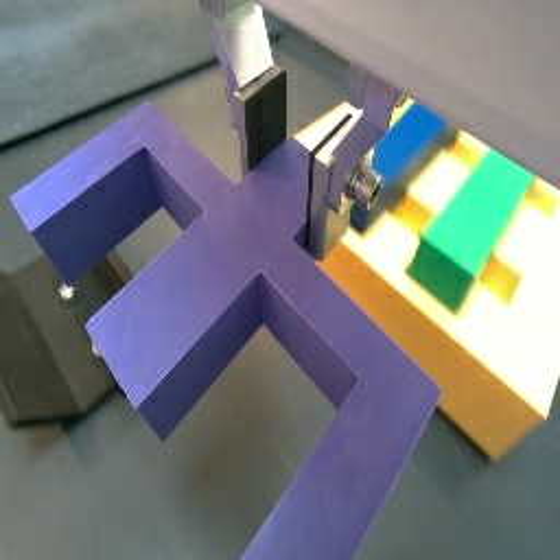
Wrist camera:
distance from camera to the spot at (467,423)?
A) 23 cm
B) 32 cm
A
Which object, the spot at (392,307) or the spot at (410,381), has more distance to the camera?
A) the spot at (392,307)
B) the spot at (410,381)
A
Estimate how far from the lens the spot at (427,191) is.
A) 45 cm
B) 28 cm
B
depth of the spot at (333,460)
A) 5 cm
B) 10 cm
B
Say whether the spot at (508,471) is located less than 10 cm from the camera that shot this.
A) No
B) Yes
A
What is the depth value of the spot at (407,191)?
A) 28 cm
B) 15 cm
A
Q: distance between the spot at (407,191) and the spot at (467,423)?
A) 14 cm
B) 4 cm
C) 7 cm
A
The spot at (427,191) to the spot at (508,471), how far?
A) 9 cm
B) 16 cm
B
